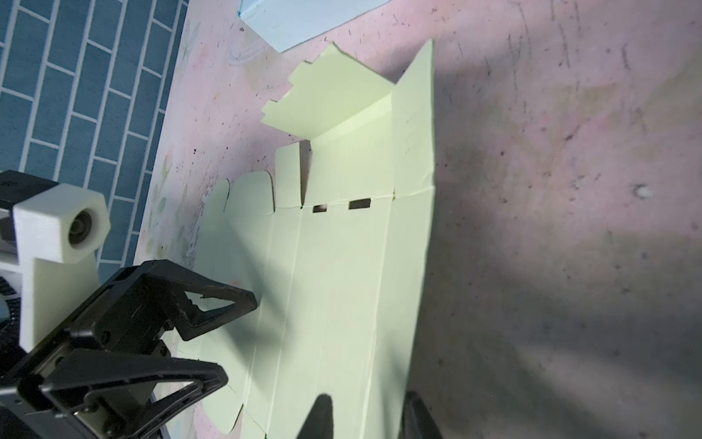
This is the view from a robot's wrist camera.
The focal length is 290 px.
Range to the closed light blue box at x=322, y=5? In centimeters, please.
22.0cm
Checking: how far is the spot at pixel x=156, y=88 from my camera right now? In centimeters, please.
65.9cm
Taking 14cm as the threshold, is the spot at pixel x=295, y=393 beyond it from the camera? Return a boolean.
true
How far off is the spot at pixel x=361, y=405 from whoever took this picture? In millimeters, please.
131mm
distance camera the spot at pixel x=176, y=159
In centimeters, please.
50.2cm
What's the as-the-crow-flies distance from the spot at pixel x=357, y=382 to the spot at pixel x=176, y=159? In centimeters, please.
49.2cm
